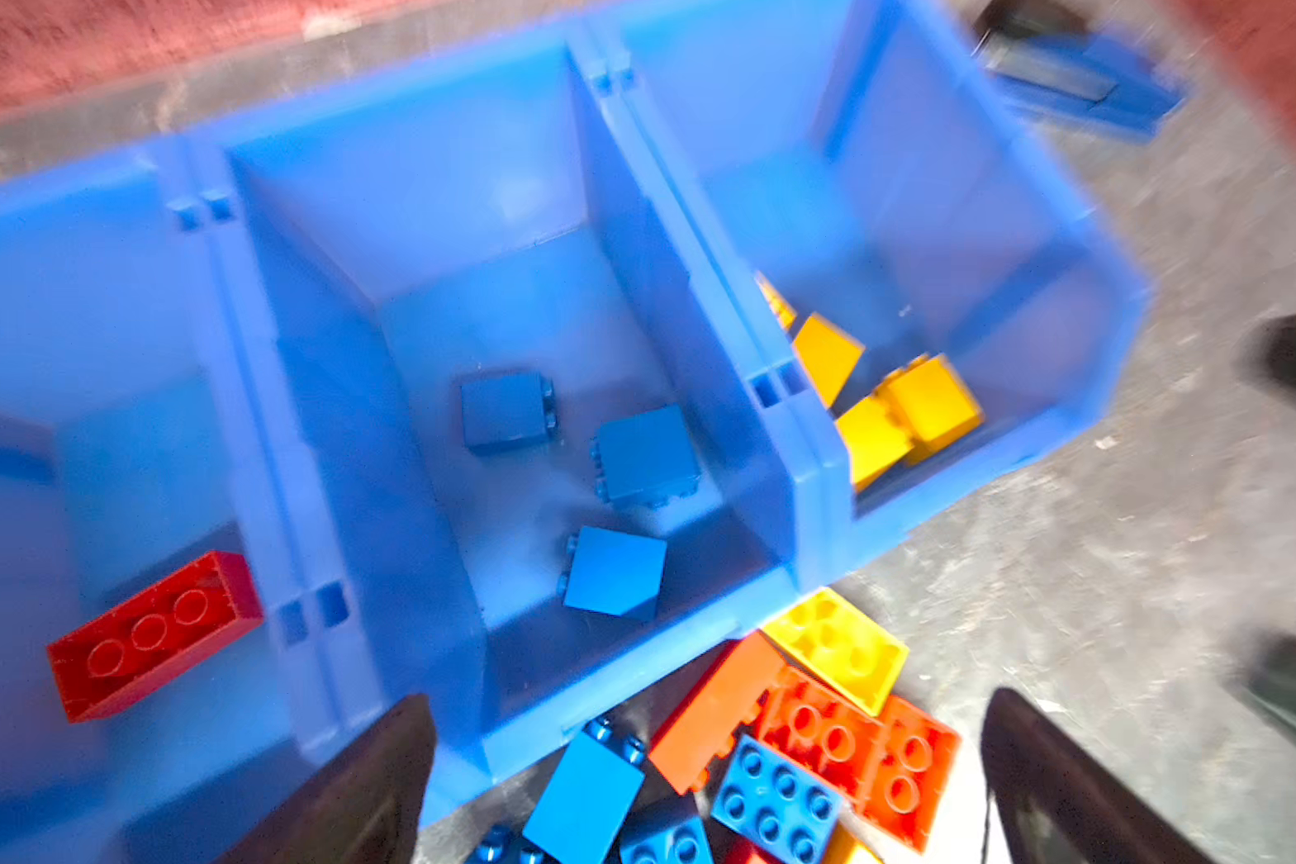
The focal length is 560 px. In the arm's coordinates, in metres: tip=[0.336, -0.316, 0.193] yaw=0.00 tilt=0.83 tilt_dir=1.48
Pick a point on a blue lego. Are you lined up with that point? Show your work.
Blue lego: at (776, 803)
Going straight down, the gripper lands at: (675, 667)
Offset right in the image ~ 0.044 m
Offset up in the image ~ -0.052 m
Image right, in the arm's axes = (cos(yaw), sin(yaw)) = (cos(0.00), sin(0.00)) = (1.000, 0.000)
Image up, in the arm's axes = (-sin(yaw), cos(yaw)) = (0.000, 1.000)
Move = offset right * image right + offset up * image up = 0.044 * (1.000, 0.000) + (-0.052) * (0.000, 1.000) = (0.044, -0.052) m
Goal = tip + move = (0.336, -0.316) + (0.044, -0.052) = (0.380, -0.368) m
Distance to move = sqrt(0.044**2 + (-0.052)**2) = 0.068 m
Lined up (within 0.02 m)? 0.068 >= 0.02, so no
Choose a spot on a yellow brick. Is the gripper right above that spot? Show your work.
Yellow brick: at (825, 633)
Going straight down, the gripper lands at: (675, 667)
Offset right in the image ~ 0.070 m
Offset up in the image ~ 0.010 m
Image right, in the arm's axes = (cos(yaw), sin(yaw)) = (cos(0.00), sin(0.00)) = (1.000, 0.000)
Image up, in the arm's axes = (-sin(yaw), cos(yaw)) = (0.000, 1.000)
Move = offset right * image right + offset up * image up = 0.070 * (1.000, 0.000) + 0.010 * (0.000, 1.000) = (0.070, 0.010) m
Goal = tip + move = (0.336, -0.316) + (0.070, 0.010) = (0.406, -0.306) m
Distance to move = sqrt(0.070**2 + 0.010**2) = 0.071 m
Lined up (within 0.02 m)? 0.071 >= 0.02, so no
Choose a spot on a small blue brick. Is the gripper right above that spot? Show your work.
Small blue brick: at (506, 406)
Going straight down, the gripper lands at: (675, 667)
Offset right in the image ~ -0.083 m
Offset up in the image ~ 0.109 m
Image right, in the arm's axes = (cos(yaw), sin(yaw)) = (cos(0.00), sin(0.00)) = (1.000, 0.000)
Image up, in the arm's axes = (-sin(yaw), cos(yaw)) = (0.000, 1.000)
Move = offset right * image right + offset up * image up = -0.083 * (1.000, 0.000) + 0.109 * (0.000, 1.000) = (-0.083, 0.109) m
Goal = tip + move = (0.336, -0.316) + (-0.083, 0.109) = (0.253, -0.207) m
Distance to move = sqrt((-0.083)**2 + 0.109**2) = 0.137 m
Lined up (within 0.02 m)? 0.137 >= 0.02, so no
